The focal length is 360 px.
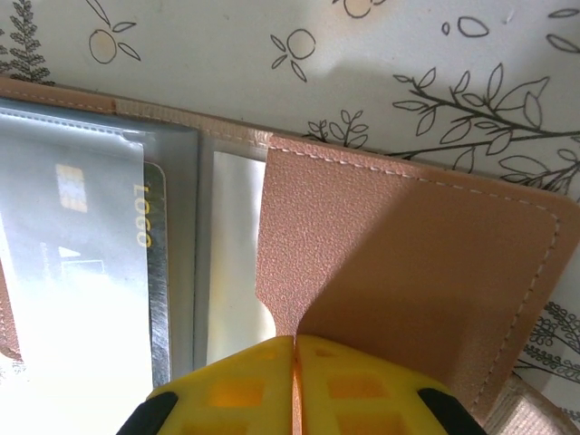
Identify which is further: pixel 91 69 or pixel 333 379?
pixel 91 69

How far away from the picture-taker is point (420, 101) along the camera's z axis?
0.217ft

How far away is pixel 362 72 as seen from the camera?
2.68 inches

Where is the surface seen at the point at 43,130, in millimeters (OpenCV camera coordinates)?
(-59, -20, 82)

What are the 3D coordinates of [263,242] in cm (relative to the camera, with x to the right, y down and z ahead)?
(-0.7, 0.6, 8.4)

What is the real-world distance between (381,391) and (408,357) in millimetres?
18

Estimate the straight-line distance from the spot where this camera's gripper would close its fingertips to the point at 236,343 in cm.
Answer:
1.9

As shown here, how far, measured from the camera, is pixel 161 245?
83mm

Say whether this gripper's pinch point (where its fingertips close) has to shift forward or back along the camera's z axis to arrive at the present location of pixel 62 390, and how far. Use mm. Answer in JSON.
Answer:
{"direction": "forward", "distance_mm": 34}

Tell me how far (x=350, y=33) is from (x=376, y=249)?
0.043 meters

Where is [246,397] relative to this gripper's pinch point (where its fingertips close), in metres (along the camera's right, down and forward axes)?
(-0.011, 0.001, -0.022)

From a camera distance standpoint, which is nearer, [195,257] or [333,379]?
[333,379]

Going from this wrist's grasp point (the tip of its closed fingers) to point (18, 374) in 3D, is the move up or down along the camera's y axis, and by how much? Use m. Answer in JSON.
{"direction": "down", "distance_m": 0.037}

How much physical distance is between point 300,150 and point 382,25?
1.09 inches

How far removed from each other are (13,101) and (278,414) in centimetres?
9.9

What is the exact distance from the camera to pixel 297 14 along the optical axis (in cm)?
6.9

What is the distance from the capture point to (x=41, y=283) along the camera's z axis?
10.2cm

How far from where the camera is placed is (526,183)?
0.064 metres

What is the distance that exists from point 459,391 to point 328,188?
5.5 centimetres

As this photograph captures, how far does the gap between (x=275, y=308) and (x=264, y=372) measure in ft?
0.067

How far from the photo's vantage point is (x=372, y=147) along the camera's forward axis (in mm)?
72

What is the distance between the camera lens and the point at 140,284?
3.48 inches

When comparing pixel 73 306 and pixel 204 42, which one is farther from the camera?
pixel 73 306

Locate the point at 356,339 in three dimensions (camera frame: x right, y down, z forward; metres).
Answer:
(0.015, 0.029, 0.084)

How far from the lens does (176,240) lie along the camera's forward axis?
85mm
